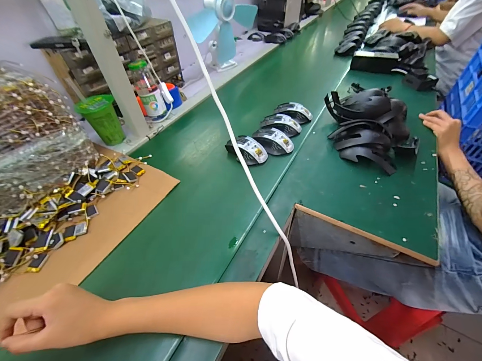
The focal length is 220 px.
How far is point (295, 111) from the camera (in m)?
0.66
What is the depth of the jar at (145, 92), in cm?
65.7
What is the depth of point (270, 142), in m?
0.56
